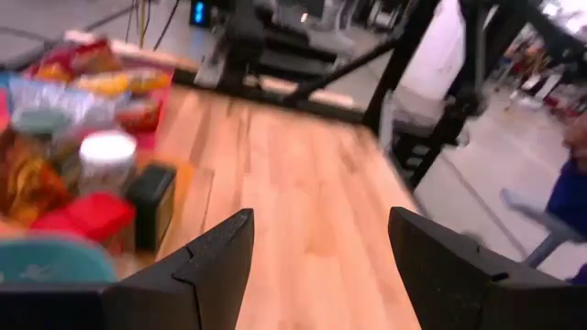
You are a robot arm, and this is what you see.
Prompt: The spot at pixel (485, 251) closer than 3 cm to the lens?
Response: No.

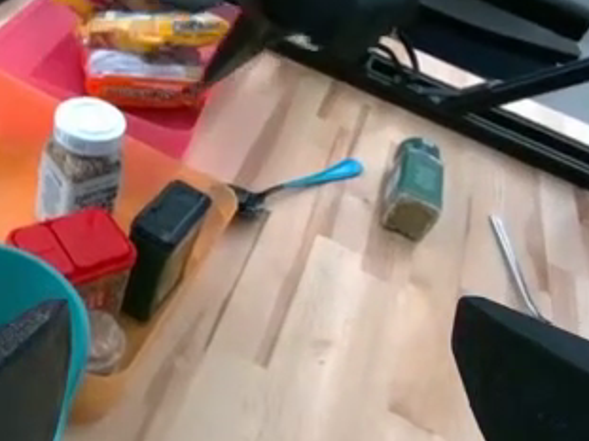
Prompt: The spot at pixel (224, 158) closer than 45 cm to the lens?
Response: No.

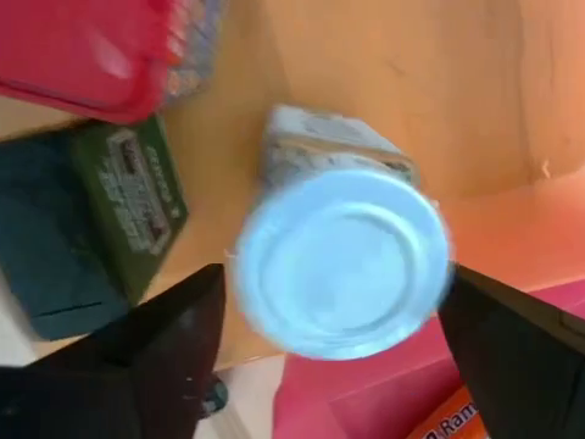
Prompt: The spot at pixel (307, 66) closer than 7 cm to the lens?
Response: No.

